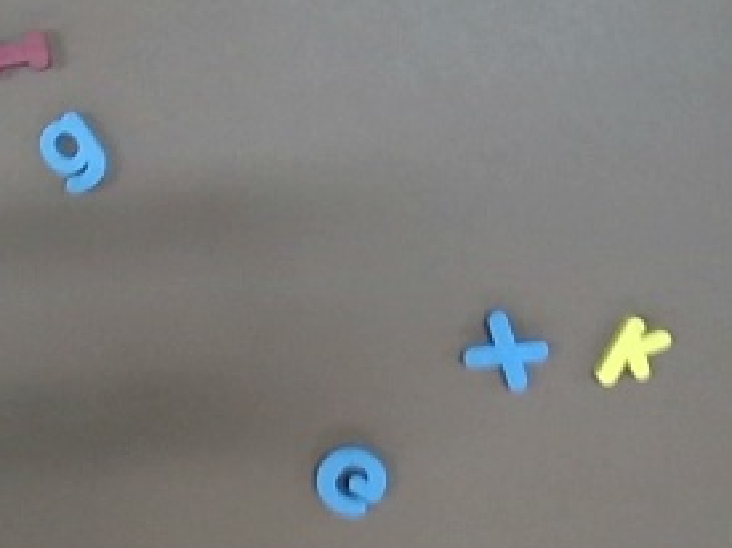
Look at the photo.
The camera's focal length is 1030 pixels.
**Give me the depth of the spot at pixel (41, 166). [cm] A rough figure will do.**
46 centimeters

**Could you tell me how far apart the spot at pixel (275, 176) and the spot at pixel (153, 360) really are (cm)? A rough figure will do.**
10 centimeters

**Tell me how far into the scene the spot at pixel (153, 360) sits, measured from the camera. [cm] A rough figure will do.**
48 centimeters

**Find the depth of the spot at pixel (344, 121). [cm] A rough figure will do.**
46 centimeters

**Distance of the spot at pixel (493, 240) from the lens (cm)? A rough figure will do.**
47 centimeters

